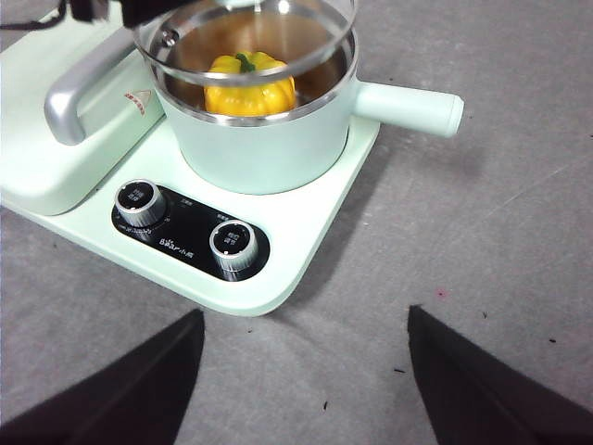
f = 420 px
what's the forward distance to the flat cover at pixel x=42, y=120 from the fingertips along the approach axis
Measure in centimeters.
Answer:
24.7cm ahead.
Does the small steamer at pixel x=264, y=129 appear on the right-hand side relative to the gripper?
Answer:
no
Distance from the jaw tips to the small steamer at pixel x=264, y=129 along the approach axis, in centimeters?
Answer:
Roughly 18.2cm.
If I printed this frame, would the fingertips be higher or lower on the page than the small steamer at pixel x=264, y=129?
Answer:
In the frame, the fingertips appear lower than the small steamer at pixel x=264, y=129.
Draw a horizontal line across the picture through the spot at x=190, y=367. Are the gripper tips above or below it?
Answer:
The gripper tips appear above the spot at x=190, y=367 in the picture.
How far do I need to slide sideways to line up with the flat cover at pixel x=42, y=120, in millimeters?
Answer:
I'd say 215mm left.
